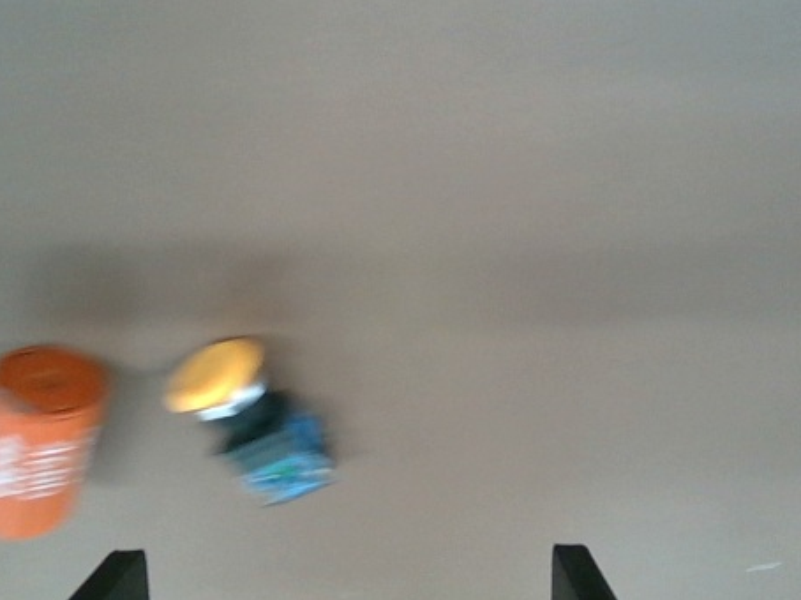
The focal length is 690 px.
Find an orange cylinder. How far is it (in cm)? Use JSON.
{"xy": [41, 406], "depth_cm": 28.2}
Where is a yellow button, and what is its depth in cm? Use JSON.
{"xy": [217, 371], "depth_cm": 29.4}
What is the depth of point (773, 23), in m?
0.251
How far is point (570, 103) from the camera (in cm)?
26.2
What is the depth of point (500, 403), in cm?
33.4
